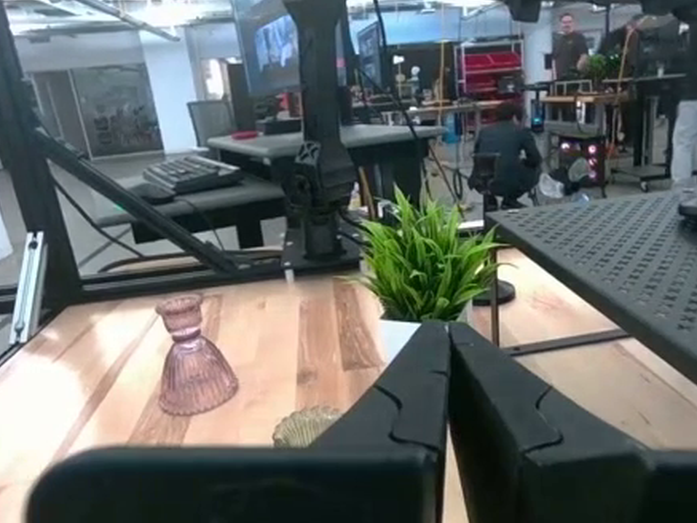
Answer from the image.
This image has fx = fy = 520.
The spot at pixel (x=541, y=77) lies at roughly 148.3 inches from the camera.
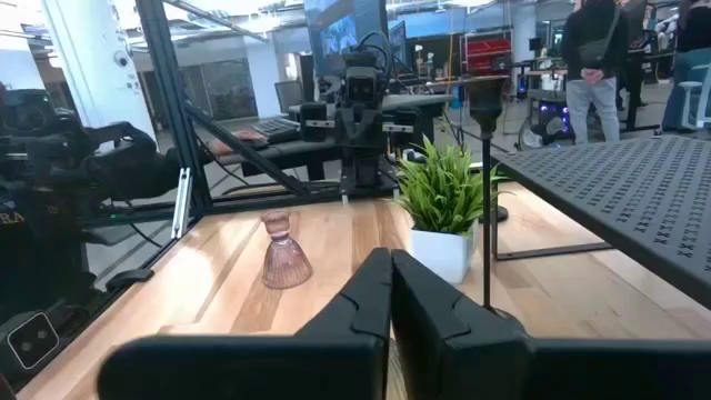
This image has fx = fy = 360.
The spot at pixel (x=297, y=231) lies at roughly 23.9 inches from the camera.
